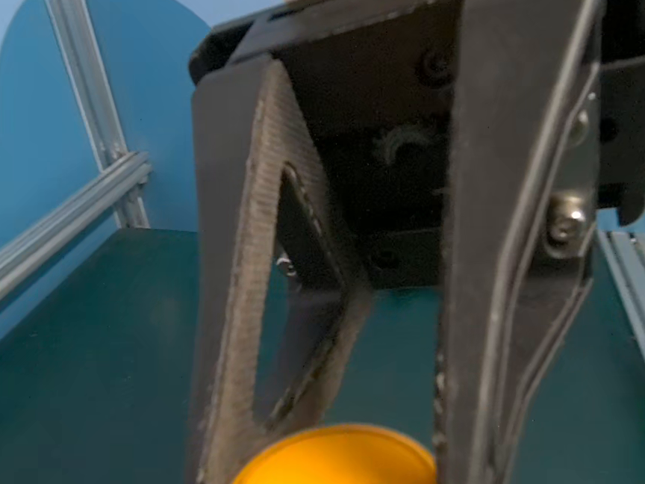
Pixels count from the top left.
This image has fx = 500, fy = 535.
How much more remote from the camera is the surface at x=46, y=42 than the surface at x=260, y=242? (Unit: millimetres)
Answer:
Roughly 566 mm farther from the camera.
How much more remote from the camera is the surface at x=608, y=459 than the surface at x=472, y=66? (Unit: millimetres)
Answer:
Roughly 326 mm farther from the camera.
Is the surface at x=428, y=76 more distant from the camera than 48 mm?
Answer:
Yep
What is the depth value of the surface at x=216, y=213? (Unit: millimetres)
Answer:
82 mm, roughly.
